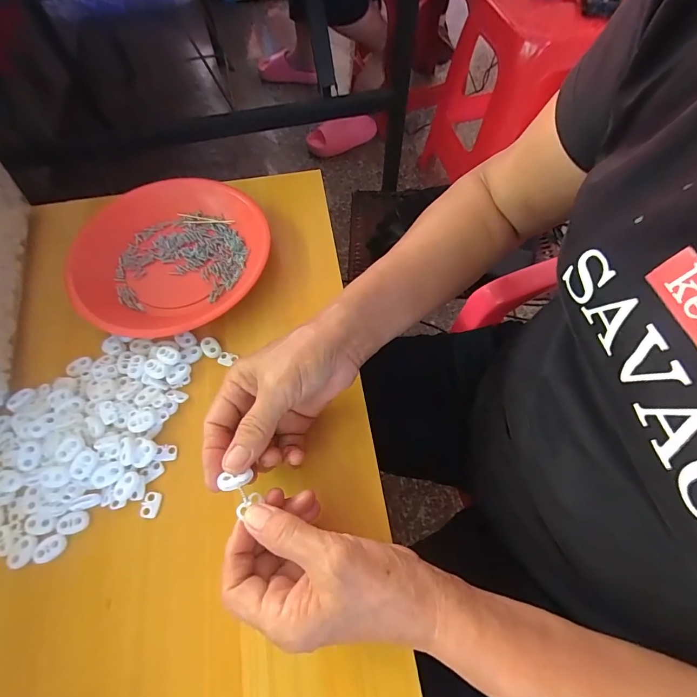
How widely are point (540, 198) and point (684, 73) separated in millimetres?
131

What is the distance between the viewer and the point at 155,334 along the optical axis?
34.2cm

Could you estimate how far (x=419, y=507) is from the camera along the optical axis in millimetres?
794

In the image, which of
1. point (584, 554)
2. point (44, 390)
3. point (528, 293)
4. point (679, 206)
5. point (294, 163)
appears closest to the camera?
point (679, 206)

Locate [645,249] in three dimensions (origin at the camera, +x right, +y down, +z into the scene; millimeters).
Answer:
(139, -46, 179)

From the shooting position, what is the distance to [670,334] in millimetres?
172

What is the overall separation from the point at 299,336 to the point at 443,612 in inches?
7.34

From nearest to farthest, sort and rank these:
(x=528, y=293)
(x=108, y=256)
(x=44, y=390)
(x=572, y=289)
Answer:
(x=572, y=289)
(x=44, y=390)
(x=108, y=256)
(x=528, y=293)

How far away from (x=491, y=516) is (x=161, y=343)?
0.383 m

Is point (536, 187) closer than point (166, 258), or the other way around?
point (536, 187)

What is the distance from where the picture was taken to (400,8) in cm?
93.6

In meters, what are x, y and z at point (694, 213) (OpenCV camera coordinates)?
(0.145, -0.057, 0.161)

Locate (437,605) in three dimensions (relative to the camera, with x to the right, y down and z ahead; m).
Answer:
(0.050, 0.143, 0.213)

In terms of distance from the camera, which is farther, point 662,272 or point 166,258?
point 166,258

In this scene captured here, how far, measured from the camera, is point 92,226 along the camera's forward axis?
39.6 cm

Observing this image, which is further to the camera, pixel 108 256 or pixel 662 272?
pixel 108 256

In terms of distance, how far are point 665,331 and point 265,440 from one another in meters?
0.228

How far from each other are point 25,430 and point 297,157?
1209 mm

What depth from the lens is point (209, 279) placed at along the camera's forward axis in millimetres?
394

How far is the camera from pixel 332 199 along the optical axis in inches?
46.32

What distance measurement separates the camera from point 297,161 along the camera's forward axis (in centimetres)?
129.9

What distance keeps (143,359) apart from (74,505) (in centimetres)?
12.4

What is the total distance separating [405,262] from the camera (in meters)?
0.321
